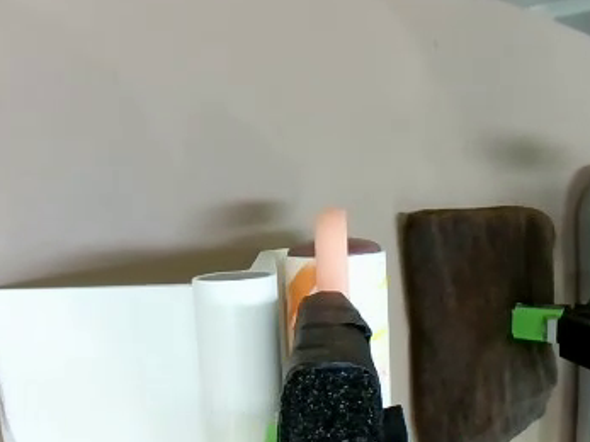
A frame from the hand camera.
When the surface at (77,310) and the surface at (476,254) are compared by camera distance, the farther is the surface at (476,254).
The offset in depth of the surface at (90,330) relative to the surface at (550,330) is -16.7 cm.
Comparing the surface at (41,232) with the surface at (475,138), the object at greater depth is the surface at (475,138).
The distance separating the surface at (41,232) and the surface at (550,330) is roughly 30.8 cm.
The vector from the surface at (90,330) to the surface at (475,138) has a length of 28.1 cm.
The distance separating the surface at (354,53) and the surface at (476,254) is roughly 14.4 cm.
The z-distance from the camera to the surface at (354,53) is 32.7 cm.
